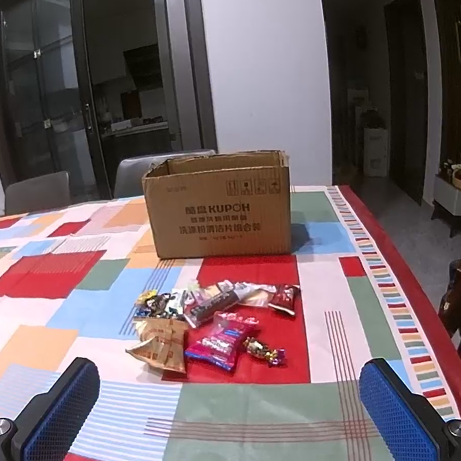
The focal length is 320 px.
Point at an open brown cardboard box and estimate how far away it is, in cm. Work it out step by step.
Location: (218, 203)
Edge pixels: (146, 207), (290, 201)
Size in pixels = sqrt((290 - 146)^2 + (207 - 201)^2) = 144 px
Real size ≈ 23.2 cm
Distance from the camera = focal length * real size / size in pixels = 320 * 23.2 / 144 = 51.6 cm
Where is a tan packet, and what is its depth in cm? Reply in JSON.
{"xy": [161, 342], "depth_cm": 32.5}
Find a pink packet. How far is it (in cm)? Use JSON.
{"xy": [217, 345], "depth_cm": 33.4}
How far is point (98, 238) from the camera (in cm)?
68.2
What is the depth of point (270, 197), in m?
0.474
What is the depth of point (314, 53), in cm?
125.8
